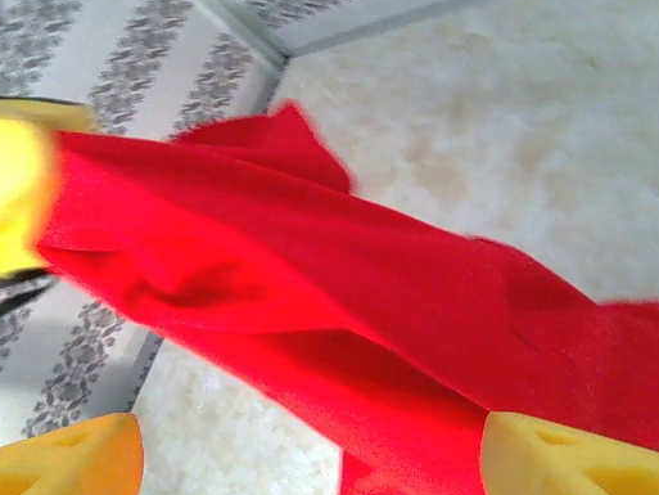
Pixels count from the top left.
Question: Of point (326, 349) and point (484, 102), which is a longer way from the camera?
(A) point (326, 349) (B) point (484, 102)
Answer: B

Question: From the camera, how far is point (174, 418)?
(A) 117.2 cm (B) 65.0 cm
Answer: B

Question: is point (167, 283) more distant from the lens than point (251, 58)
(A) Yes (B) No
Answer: B

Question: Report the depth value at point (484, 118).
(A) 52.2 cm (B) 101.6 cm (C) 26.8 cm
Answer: A

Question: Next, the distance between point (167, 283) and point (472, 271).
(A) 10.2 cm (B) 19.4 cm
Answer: A

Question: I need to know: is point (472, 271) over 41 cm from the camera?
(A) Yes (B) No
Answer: B

